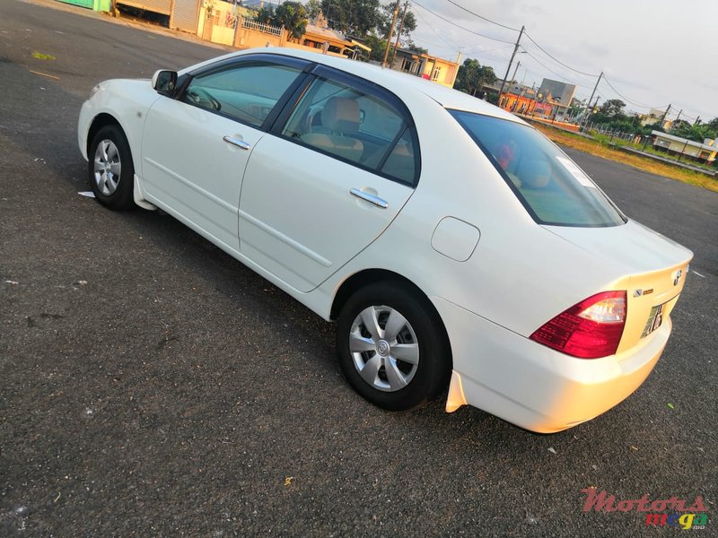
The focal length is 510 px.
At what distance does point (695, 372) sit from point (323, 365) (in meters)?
3.14

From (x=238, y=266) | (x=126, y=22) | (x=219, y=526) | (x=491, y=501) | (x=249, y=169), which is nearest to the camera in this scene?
(x=219, y=526)

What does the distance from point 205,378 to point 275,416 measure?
448 mm

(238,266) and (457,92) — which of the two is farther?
(238,266)

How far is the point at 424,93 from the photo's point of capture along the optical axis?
114 inches

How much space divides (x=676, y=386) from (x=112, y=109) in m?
4.95

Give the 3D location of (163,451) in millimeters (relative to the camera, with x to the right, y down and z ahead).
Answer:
(-838, 784, 2205)

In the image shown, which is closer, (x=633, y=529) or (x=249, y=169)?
(x=633, y=529)

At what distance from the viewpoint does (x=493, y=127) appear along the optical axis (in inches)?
116

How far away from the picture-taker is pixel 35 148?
5.60m

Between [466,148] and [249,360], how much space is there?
1.67m

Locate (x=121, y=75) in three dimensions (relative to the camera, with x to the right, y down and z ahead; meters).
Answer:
(-5.45, -4.44, 11.80)

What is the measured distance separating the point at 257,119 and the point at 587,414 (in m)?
2.59

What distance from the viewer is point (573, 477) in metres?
2.68

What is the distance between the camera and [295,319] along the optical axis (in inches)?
139

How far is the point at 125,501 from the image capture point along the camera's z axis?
194 centimetres

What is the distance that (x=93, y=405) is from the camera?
2.35 metres

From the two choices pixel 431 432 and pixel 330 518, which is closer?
pixel 330 518

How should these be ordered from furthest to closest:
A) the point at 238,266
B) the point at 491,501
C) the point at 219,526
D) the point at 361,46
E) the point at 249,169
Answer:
the point at 361,46 → the point at 238,266 → the point at 249,169 → the point at 491,501 → the point at 219,526

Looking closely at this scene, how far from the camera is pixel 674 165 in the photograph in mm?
35719

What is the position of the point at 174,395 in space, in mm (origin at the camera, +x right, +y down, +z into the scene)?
(-912, 628, 2539)

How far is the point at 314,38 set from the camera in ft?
156

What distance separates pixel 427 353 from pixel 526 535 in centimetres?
89
